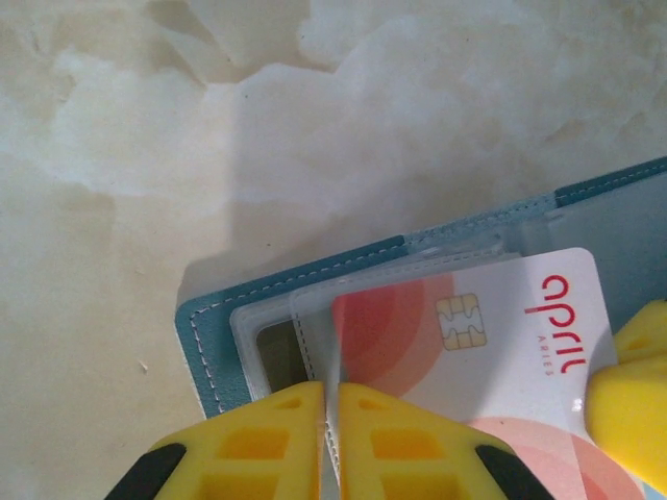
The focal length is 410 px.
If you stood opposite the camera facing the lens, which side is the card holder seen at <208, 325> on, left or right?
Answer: right
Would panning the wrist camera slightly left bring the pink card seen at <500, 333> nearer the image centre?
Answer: no
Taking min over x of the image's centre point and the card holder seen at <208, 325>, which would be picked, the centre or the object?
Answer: the object
